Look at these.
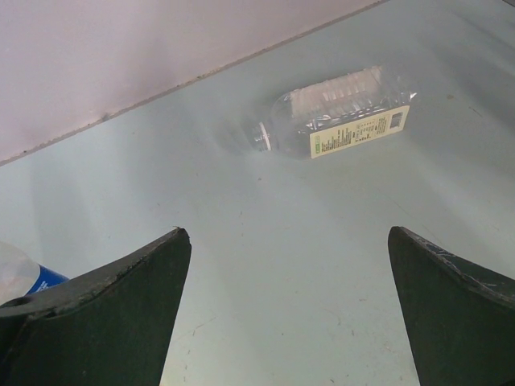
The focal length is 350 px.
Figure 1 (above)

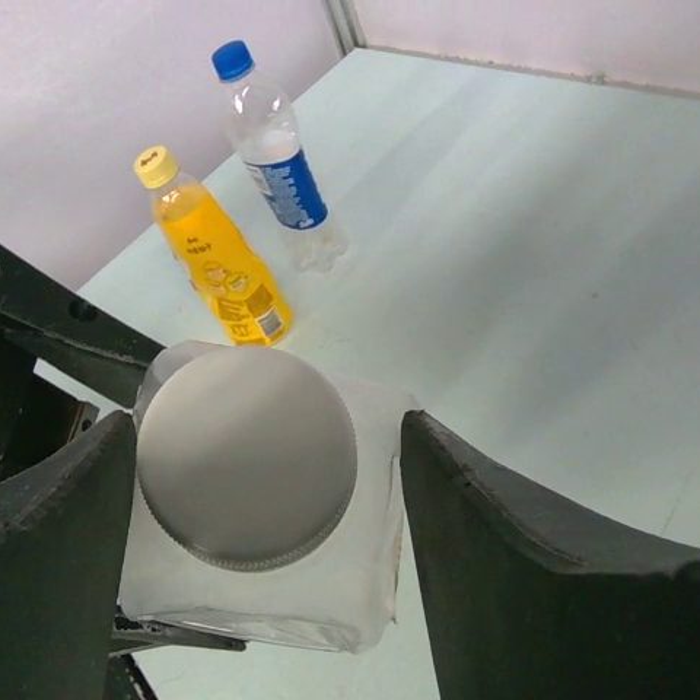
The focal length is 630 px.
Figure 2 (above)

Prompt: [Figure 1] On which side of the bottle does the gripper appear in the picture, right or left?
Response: Left.

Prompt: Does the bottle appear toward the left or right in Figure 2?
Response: Left.

